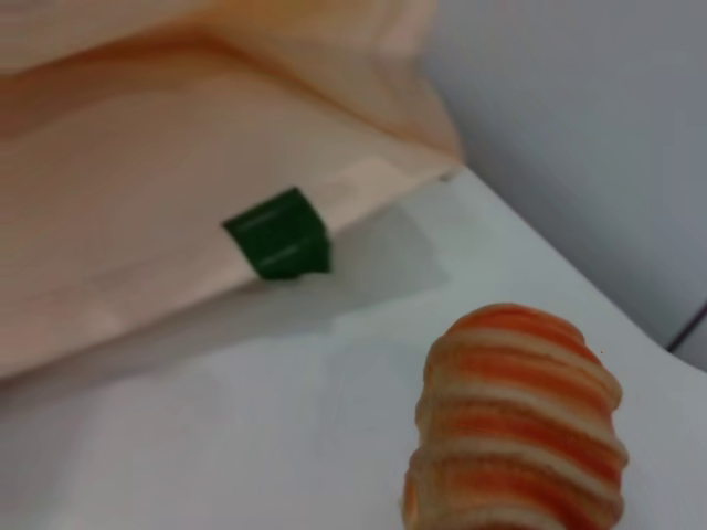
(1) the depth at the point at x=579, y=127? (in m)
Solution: Approximately 0.393 m.
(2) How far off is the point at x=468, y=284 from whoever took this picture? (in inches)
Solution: Approximately 13.7 in.
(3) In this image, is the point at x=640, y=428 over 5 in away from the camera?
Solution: Yes.
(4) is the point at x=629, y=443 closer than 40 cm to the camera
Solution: Yes.
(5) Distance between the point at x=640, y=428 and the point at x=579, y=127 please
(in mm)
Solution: Approximately 177 mm.
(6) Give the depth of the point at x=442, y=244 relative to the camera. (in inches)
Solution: Approximately 14.4 in.
